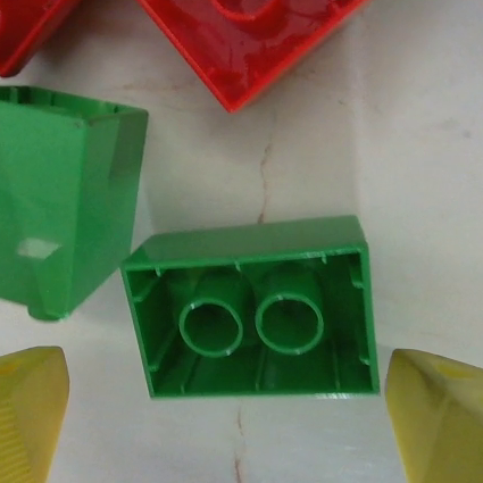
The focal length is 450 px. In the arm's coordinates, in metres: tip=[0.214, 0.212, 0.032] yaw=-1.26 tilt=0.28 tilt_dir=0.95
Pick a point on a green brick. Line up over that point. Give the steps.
Green brick: at (250, 309)
Where the gripper would land: (228, 369)
Offset right in the picture ≈ 0.004 m
Offset up in the picture ≈ 0.011 m
Picture right, in the arm's axes = (cos(yaw), sin(yaw)) = (cos(-1.26), sin(-1.26)) = (0.306, -0.952)
Picture up, in the arm's axes = (-sin(yaw), cos(yaw)) = (0.952, 0.306)
Move = offset right × picture right + offset up × picture up = 0.004 × (0.306, -0.952) + 0.011 × (0.952, 0.306) = (0.012, 0.000) m
Target = tip + move = (0.214, 0.212) + (0.012, 0.000) = (0.226, 0.212) m
Length of the move = √(0.012² + 0.000²) = 0.012 m
Lined up before the move (within 0.02 m)? 0.012 < 0.02, so yes
